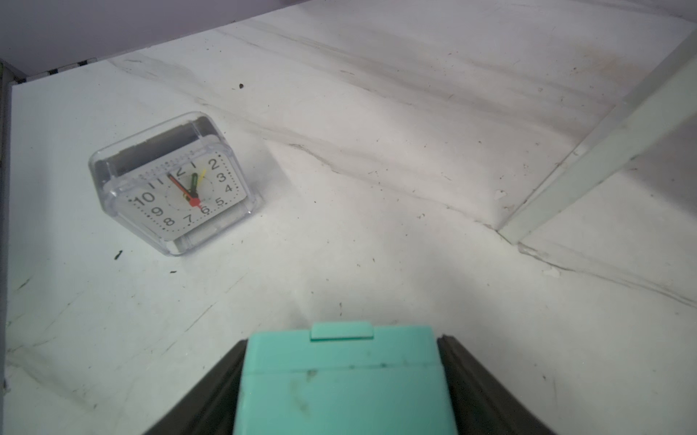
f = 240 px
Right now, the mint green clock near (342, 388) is 1.1 in from the gripper tips.
